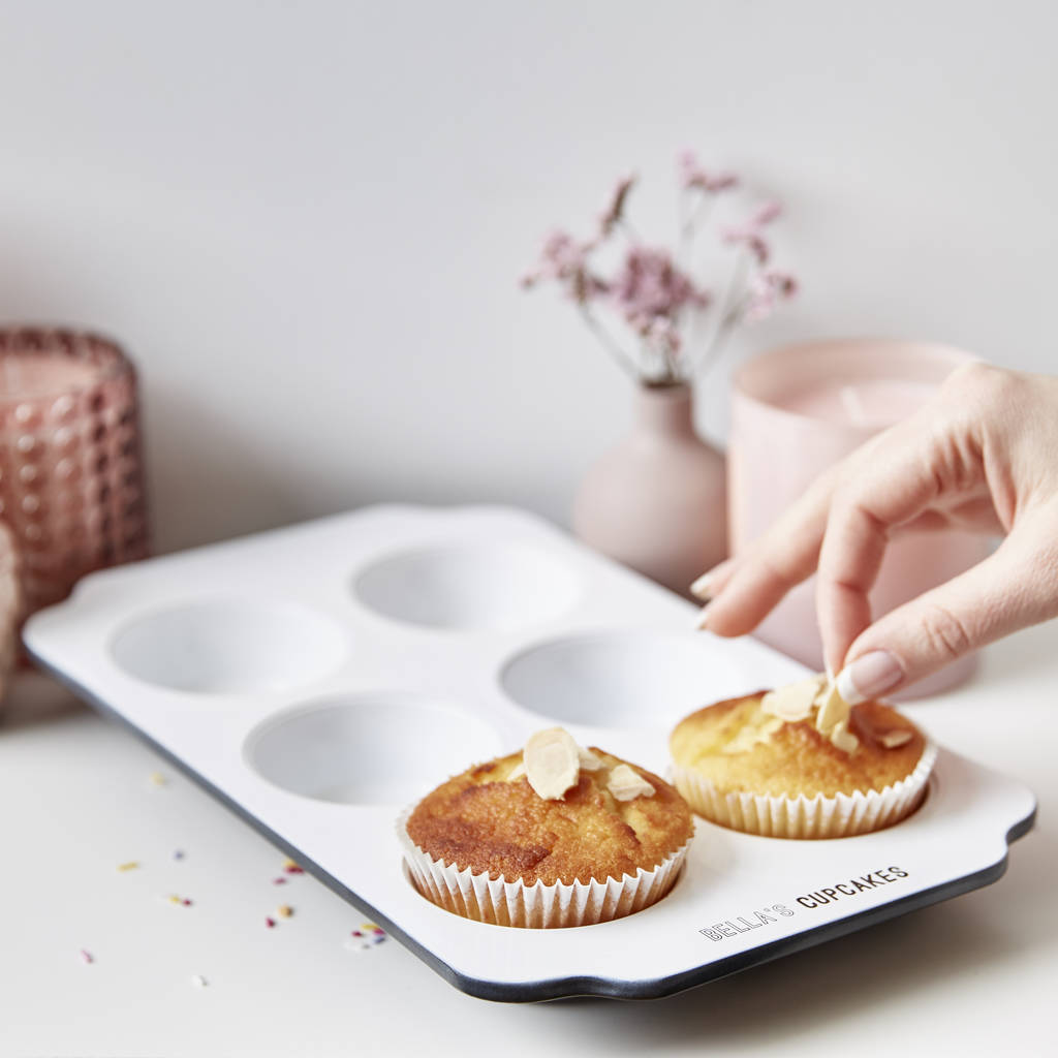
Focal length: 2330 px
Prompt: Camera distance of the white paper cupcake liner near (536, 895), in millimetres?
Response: Roughly 532 mm.

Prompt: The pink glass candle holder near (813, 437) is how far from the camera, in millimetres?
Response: 668 mm or so.

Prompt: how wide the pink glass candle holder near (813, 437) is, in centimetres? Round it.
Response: 8 cm wide.

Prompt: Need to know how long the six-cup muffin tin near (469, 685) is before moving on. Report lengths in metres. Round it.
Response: That's around 0.28 m.

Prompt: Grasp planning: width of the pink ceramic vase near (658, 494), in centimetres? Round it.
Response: Looks like 6 cm.

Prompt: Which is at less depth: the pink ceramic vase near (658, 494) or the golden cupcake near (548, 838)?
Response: The golden cupcake is in front.

